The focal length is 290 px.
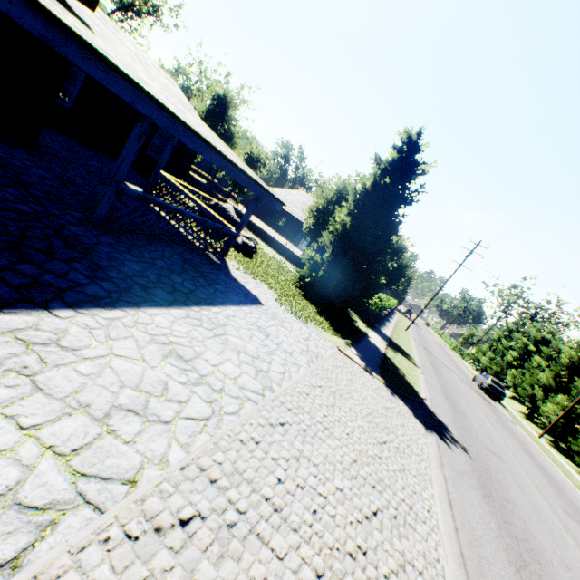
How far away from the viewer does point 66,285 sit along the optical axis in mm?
4164

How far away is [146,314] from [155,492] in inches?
114

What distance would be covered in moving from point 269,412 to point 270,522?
1.66 m

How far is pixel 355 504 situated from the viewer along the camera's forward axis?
3838mm

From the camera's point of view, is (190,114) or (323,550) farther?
(190,114)

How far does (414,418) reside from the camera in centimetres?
846

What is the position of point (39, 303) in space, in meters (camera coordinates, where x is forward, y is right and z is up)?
(3.58, -3.10, -0.16)

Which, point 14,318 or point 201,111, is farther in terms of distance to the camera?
point 201,111

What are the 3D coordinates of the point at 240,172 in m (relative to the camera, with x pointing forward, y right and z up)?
(8.15, -1.39, 3.30)

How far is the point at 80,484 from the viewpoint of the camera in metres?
2.27

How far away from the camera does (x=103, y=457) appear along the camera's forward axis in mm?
2535

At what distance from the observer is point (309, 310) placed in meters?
11.7

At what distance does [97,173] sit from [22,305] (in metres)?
8.98

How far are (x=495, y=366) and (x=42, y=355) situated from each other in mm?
49623

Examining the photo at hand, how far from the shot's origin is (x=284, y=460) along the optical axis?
3785 millimetres

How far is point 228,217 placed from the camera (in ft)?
44.6

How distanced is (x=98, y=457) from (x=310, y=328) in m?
7.88

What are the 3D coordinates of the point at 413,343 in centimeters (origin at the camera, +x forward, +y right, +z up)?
(2764, 1179, -505)

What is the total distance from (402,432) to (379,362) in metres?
4.55

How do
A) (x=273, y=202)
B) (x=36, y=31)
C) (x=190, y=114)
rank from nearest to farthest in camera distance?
1. (x=36, y=31)
2. (x=190, y=114)
3. (x=273, y=202)

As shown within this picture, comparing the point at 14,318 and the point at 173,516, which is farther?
the point at 14,318

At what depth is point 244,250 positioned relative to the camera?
1359cm

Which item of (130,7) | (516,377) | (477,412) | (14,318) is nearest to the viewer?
(14,318)
